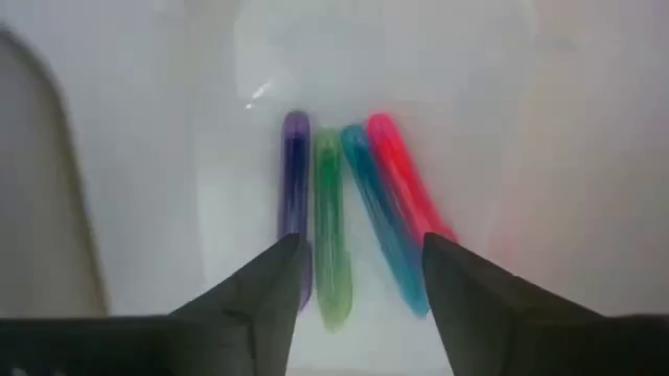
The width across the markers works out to 1.1 cm.
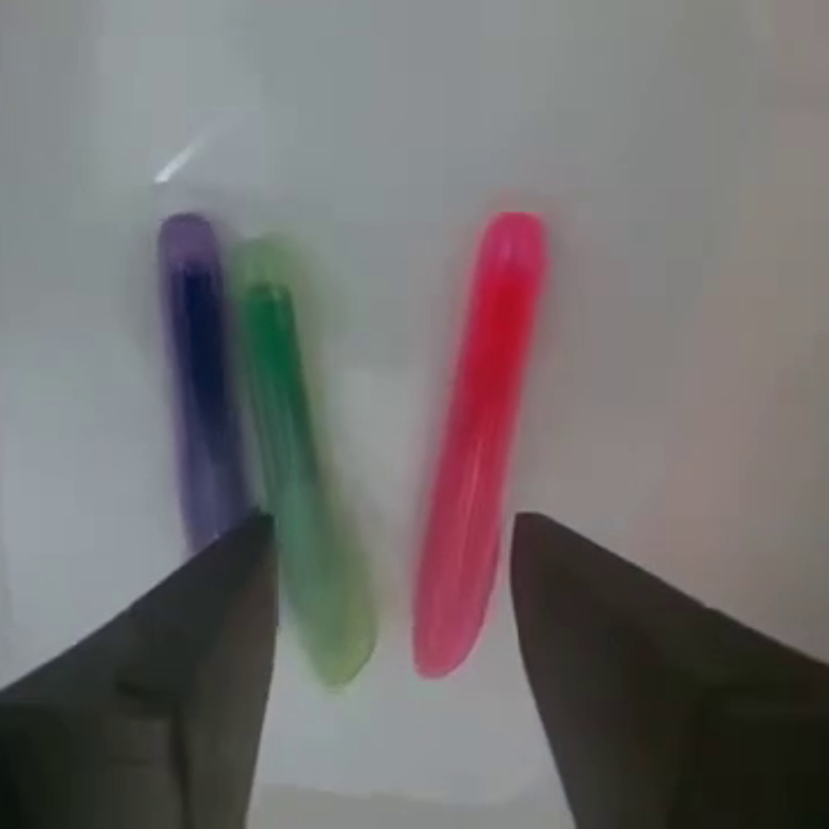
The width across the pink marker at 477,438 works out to 1.2 cm.
